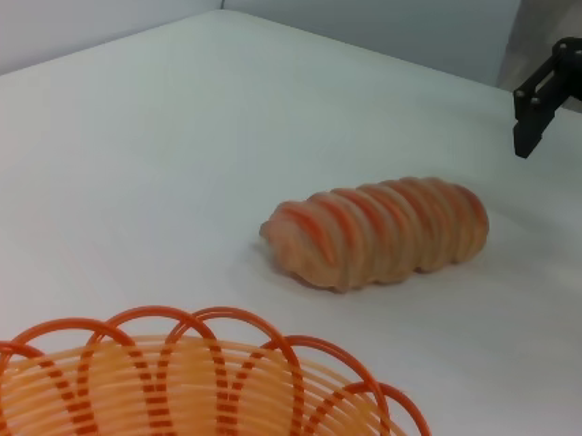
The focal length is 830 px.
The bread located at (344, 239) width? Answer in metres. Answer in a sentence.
The breadth of the bread located at (344, 239) is about 0.05 metres.
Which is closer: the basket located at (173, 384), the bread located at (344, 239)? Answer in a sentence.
Checking the basket located at (173, 384) against the bread located at (344, 239), the one with less depth is the basket.
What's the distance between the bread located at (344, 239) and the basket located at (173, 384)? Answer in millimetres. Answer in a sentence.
The bread located at (344, 239) and the basket located at (173, 384) are 131 millimetres apart.
